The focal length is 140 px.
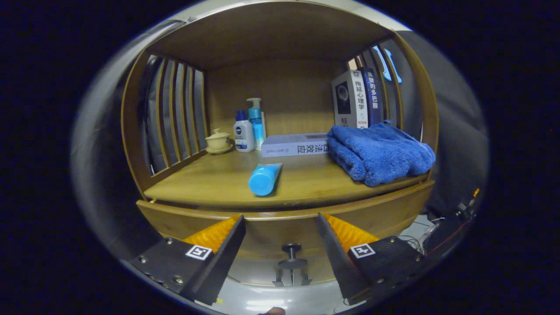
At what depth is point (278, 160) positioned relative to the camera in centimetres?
30.7

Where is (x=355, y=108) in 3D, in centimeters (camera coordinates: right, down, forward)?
(17.7, -15.6, 30.0)

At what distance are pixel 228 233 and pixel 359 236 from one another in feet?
0.35

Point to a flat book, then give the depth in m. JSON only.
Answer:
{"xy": [295, 144], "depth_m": 0.327}

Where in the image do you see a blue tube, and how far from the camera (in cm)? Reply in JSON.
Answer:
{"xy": [265, 178], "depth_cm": 17.0}

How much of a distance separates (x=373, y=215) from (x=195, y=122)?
19.95 inches

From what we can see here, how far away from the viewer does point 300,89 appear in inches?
16.79

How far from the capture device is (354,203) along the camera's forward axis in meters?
0.14

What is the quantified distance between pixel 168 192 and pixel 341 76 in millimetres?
523

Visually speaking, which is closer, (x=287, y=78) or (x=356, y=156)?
(x=356, y=156)

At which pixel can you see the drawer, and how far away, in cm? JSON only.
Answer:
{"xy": [284, 231], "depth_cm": 13.8}

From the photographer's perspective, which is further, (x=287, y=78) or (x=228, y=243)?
(x=287, y=78)

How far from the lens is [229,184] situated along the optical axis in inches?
8.32

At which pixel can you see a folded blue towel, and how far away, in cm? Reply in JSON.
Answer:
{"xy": [379, 152], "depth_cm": 15.5}

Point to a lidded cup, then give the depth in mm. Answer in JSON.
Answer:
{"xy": [218, 141], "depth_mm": 385}

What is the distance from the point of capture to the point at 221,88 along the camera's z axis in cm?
41.3

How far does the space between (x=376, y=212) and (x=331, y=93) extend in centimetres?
46.0

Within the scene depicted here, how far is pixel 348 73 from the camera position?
274 mm

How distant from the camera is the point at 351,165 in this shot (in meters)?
0.18

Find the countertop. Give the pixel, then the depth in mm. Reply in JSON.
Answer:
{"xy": [210, 183], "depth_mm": 215}

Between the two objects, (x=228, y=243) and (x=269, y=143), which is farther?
(x=269, y=143)

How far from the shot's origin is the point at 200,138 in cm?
41.3

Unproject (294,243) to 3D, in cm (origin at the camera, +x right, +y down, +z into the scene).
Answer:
(1.3, 10.7, 14.4)
